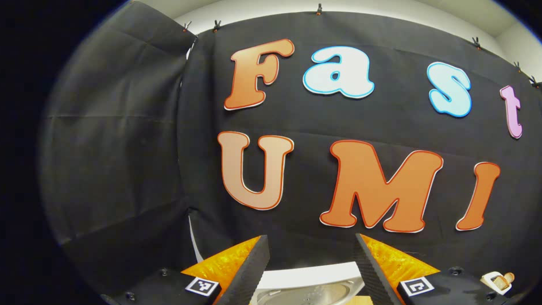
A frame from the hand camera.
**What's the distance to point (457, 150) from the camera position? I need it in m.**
That's 0.35 metres.

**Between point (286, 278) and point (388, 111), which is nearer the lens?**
Point (286, 278).

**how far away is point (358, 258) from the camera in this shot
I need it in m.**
It's about 0.11 metres away.

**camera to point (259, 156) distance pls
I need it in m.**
Around 0.65 metres.

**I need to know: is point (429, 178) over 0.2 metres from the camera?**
yes

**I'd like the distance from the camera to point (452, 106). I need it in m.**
0.35 metres from the camera.

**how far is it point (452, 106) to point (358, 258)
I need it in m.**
They're about 0.63 metres apart.

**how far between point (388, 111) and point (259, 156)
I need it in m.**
roughly 0.46 metres

